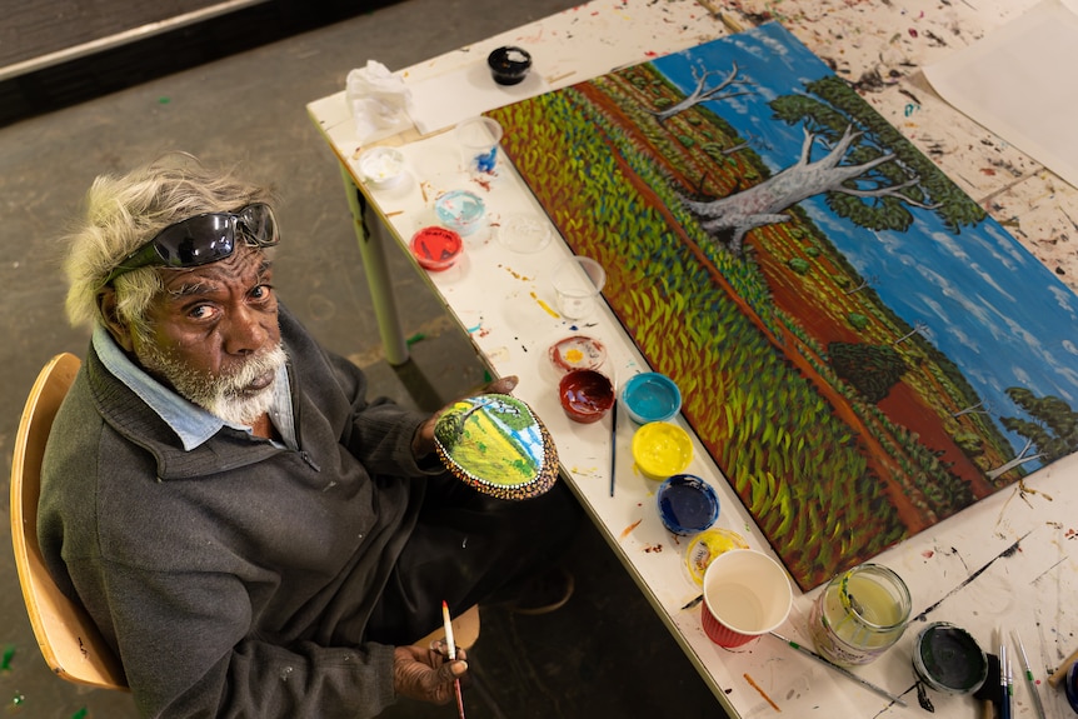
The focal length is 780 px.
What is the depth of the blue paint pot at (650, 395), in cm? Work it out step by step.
Edges: (619, 397), (681, 397)
Real size ≈ 11.4 cm
Apparent size = 681 - 619 = 62 px
Distance from the camera = focal length · real size / apparent size = 780 · 11.4 / 62 = 143.4 cm
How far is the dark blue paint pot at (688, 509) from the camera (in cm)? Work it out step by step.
Edges: (656, 504), (719, 504)
Real size ≈ 10.5 cm
Apparent size = 719 - 656 = 63 px
Distance from the camera = focal length · real size / apparent size = 780 · 10.5 / 63 = 130.0 cm
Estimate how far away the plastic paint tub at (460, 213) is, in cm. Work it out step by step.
Edges: (434, 212), (485, 212)
Real size ≈ 10.7 cm
Apparent size = 485 - 434 = 51 px
Distance from the camera = focal length · real size / apparent size = 780 · 10.7 / 51 = 163.6 cm
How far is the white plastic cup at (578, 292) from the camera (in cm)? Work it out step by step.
Edges: (578, 255), (578, 320)
Real size ≈ 13.0 cm
Apparent size = 320 - 255 = 65 px
Distance from the camera = focal length · real size / apparent size = 780 · 13.0 / 65 = 156.0 cm
